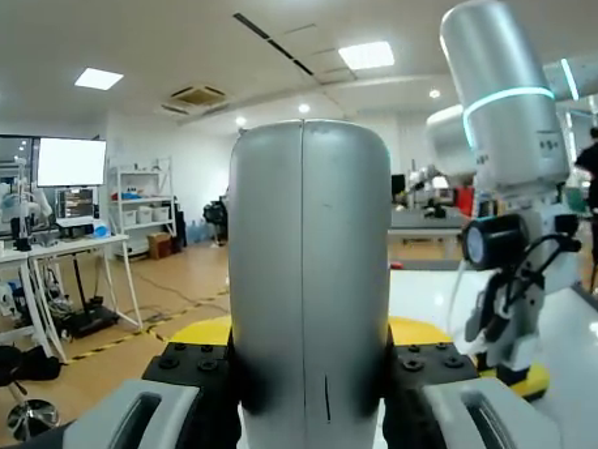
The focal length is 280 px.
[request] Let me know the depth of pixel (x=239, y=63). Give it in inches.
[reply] Its depth is about 116.5 inches.
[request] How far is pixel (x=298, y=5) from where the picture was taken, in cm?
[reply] Pixel (x=298, y=5) sits about 187.3 centimeters away.
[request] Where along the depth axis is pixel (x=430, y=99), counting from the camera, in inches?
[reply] 160.5 inches.
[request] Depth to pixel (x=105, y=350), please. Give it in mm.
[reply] Its depth is about 1423 millimeters.
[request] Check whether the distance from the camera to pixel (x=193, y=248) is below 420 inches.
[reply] yes
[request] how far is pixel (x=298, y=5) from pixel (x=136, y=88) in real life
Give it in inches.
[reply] I get 105.0 inches.
